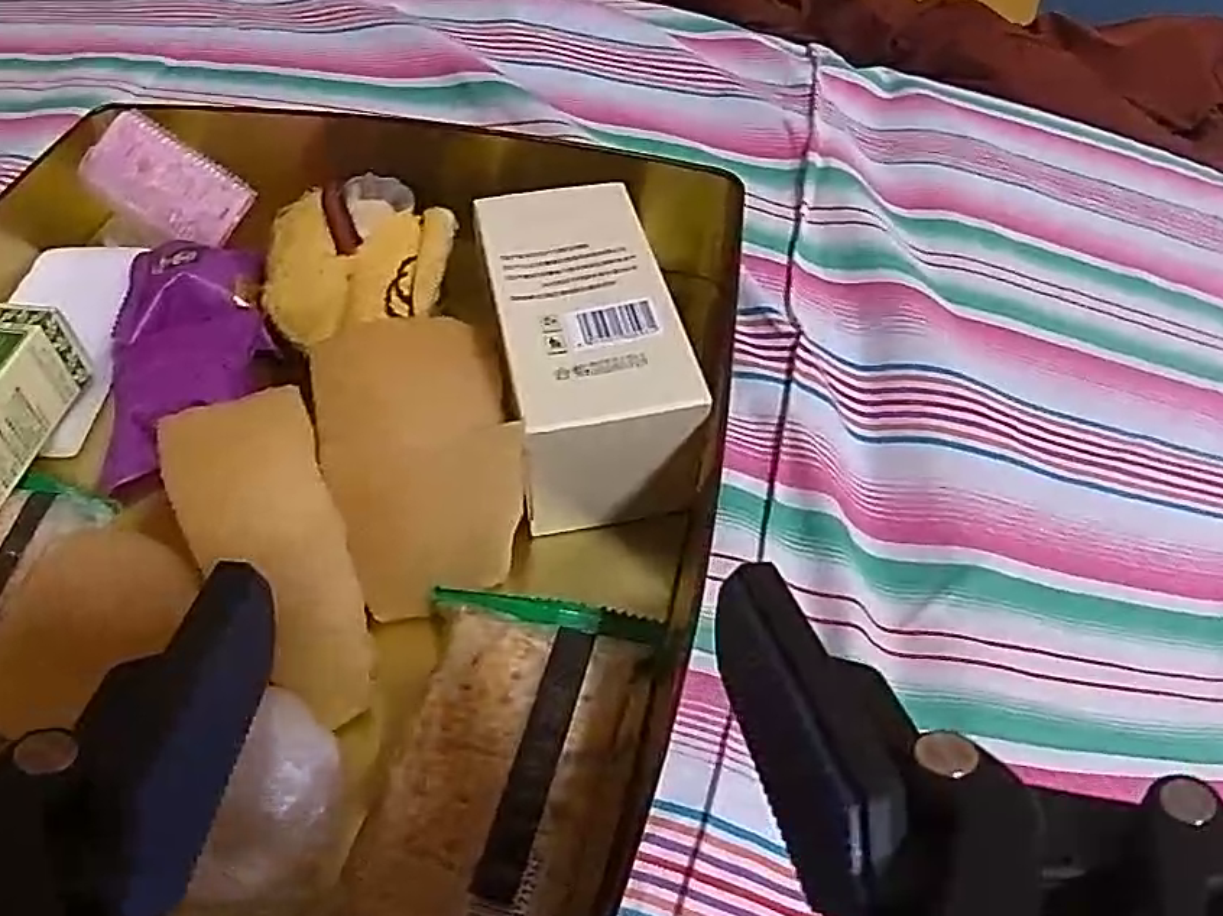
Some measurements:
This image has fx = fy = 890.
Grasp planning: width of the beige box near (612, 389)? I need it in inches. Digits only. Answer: 1.9
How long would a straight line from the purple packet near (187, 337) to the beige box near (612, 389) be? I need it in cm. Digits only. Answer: 14.1
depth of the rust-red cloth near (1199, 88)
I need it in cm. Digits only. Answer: 48.2
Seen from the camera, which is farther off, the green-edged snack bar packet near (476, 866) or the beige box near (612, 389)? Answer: beige box
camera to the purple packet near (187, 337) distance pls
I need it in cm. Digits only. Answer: 27.9
